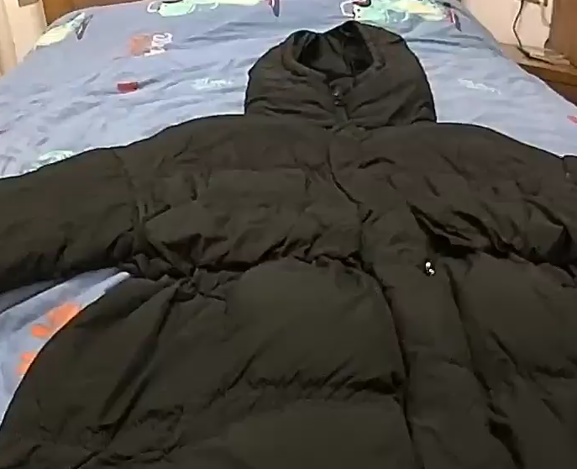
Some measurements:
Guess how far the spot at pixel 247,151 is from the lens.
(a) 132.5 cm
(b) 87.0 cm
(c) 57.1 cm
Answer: (c) 57.1 cm
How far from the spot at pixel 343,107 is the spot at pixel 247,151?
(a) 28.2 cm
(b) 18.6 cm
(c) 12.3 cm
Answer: (b) 18.6 cm
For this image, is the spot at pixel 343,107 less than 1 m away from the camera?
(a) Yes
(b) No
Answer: (a) Yes
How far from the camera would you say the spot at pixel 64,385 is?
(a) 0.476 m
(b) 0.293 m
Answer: (b) 0.293 m
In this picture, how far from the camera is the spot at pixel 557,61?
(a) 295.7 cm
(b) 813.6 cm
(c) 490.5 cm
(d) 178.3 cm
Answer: (d) 178.3 cm
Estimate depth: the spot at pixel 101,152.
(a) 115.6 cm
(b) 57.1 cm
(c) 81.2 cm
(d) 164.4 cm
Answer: (b) 57.1 cm
